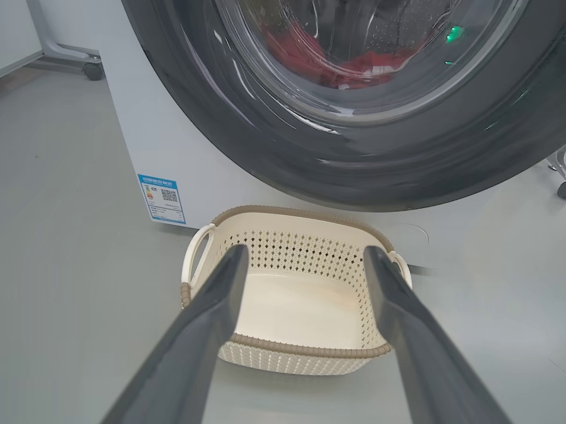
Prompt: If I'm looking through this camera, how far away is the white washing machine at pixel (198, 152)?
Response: 42.8 cm

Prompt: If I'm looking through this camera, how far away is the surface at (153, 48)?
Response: 31.3 cm

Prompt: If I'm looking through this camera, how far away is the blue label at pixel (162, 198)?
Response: 49.9 cm

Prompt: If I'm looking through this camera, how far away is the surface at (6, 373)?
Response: 35.7 cm

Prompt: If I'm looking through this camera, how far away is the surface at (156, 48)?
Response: 31.3 cm

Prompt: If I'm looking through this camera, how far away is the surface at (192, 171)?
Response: 45.3 cm

